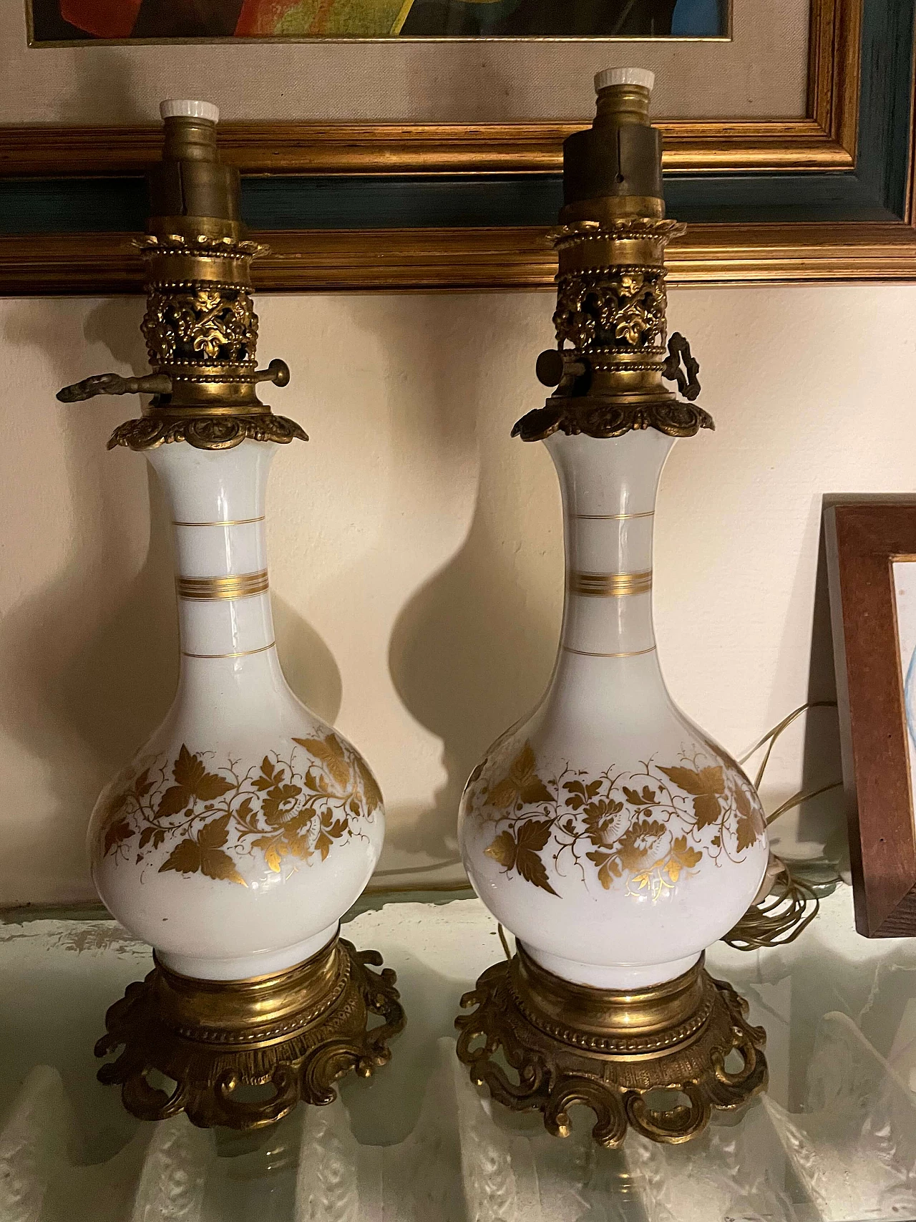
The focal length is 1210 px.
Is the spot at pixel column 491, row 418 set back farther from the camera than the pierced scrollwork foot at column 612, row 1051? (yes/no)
yes
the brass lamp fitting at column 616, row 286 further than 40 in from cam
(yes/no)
no
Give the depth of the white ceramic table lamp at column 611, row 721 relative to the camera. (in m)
~0.571 m
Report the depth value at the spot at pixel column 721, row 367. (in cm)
~67.5 cm
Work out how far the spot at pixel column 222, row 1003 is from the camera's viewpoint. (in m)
~0.594 m
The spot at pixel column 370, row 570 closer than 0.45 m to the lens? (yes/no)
no
